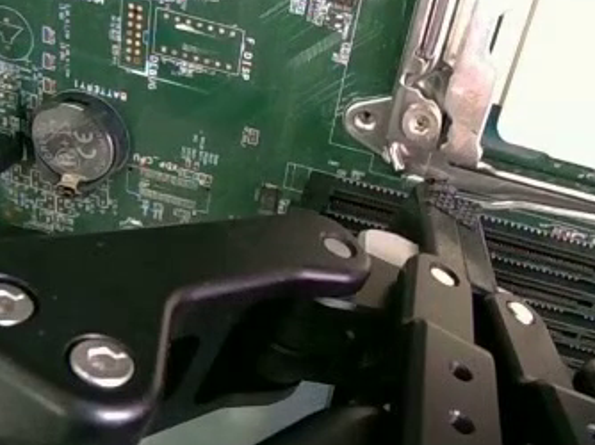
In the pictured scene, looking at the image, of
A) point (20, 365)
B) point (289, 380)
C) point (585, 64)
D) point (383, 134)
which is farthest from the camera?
point (383, 134)

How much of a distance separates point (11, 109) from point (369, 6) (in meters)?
0.09

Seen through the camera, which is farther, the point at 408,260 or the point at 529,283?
the point at 529,283

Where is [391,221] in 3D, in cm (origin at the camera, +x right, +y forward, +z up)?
(2.2, 16.6, 0.0)

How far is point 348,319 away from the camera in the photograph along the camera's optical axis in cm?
11.2

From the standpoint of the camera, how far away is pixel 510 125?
0.15 m

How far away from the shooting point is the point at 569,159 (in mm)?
150

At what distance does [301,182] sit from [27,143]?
70 mm

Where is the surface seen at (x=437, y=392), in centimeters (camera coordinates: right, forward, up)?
(1.8, 8.6, -2.1)

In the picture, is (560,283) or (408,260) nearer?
(408,260)

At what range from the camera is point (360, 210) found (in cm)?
17.2

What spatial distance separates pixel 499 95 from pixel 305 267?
67 mm

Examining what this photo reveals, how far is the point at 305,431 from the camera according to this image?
0.08 m

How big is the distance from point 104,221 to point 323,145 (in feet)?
0.21

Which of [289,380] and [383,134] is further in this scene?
[383,134]

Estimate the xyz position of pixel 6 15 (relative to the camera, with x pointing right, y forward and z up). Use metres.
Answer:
(-0.066, 0.172, 0.047)

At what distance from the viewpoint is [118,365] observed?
0.08 m

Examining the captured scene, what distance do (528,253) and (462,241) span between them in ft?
0.12

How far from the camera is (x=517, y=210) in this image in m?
0.17

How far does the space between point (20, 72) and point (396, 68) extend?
3.53 inches

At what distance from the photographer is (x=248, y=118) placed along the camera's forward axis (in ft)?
0.56

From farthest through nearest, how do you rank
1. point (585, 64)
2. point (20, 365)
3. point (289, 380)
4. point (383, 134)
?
point (383, 134) > point (585, 64) > point (289, 380) > point (20, 365)

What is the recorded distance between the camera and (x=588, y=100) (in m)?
0.14
